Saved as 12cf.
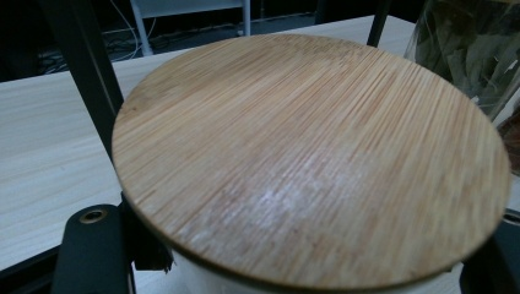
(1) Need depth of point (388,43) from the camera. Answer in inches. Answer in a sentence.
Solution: The photo places point (388,43) at a depth of 17.6 inches.
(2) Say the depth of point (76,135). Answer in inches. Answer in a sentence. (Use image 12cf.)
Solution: By my estimate, point (76,135) is 10.2 inches from the camera.
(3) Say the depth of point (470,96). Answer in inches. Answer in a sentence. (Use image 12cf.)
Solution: The depth of point (470,96) is 6.5 inches.
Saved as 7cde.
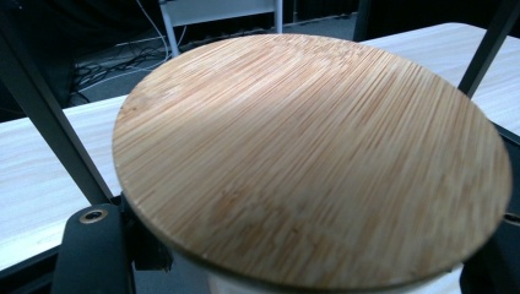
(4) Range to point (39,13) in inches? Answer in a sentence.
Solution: The z-distance from the camera to point (39,13) is 54.4 inches.
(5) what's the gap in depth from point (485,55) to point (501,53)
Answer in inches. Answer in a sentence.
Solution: The depth of point (501,53) minus the depth of point (485,55) comes out to 6.1 inches.
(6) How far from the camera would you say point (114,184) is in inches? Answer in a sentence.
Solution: From where the picture was taken, point (114,184) is about 8.2 inches away.
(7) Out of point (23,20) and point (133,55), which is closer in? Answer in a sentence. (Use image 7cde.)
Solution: Out of point (23,20) and point (133,55), closest to the camera is point (23,20).
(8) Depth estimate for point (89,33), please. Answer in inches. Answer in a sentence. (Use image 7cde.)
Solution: The distance from the camera to point (89,33) is 68.1 inches.
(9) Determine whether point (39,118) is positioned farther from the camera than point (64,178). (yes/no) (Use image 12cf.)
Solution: Yes
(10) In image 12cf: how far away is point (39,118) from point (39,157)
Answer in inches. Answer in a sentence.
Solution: The real-world distance between point (39,157) and point (39,118) is approximately 2.8 inches.
